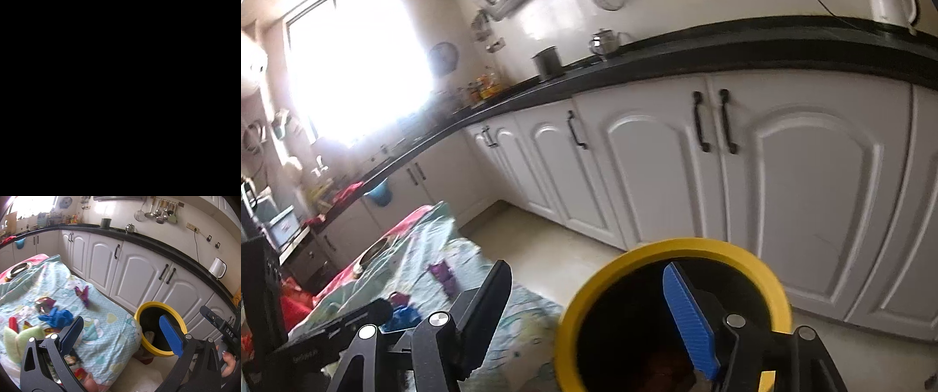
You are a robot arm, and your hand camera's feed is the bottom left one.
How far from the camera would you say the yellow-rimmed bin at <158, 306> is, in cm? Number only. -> 43.4
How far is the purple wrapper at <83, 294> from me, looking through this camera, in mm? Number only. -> 258
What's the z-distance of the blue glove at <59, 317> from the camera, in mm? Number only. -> 165
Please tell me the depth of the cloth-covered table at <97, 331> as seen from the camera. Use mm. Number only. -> 209
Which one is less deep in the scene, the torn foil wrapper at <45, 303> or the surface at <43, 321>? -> surface at <43, 321>
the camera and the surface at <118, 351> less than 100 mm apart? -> No
